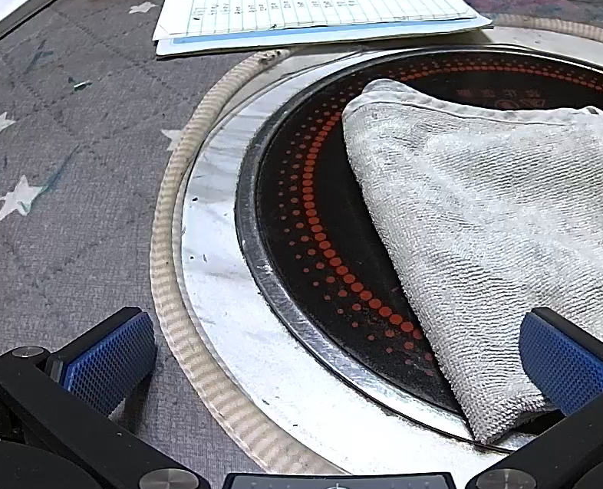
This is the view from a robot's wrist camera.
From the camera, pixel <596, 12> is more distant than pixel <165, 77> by 6 cm.
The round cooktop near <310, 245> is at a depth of 18 cm.
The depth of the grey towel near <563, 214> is 17 cm.
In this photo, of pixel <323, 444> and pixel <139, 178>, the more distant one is pixel <139, 178>.
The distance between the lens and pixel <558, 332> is 12 cm.
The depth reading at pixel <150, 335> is 14 cm.
